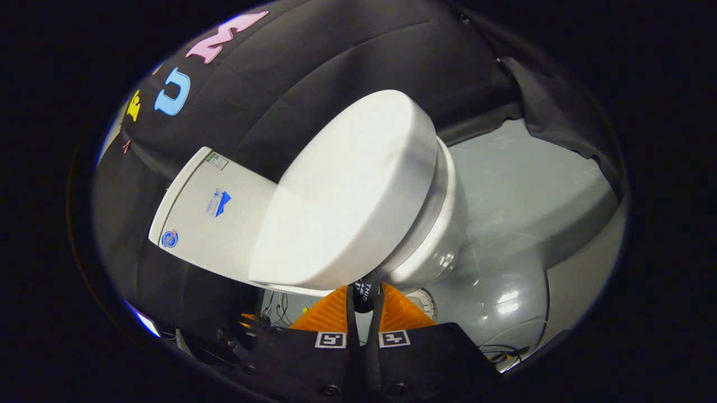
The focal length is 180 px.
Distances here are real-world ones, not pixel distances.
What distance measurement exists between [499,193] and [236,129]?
3.070 ft

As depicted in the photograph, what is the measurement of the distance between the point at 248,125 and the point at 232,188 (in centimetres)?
34.3

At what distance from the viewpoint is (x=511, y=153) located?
0.381 meters

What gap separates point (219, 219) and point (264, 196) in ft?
0.524

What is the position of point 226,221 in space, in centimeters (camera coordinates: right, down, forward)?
(-34.4, 3.8, 36.9)

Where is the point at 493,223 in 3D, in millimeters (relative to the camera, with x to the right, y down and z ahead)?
(314, 39, 362)

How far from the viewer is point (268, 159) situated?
2.272 ft

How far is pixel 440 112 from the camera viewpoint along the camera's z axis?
496 millimetres

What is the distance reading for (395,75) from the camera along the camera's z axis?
1.302 ft

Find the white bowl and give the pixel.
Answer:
(442, 235)

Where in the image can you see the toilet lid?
[347,190]

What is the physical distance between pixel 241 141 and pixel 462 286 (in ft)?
3.105

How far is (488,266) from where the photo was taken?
0.325 metres

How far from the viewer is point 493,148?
1.392 feet

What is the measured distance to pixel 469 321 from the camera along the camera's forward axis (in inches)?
11.12

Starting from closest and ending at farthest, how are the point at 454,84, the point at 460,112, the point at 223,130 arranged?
1. the point at 454,84
2. the point at 460,112
3. the point at 223,130

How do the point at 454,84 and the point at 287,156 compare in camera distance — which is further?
the point at 287,156

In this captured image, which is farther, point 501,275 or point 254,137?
point 254,137

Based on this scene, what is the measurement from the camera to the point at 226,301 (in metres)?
0.787
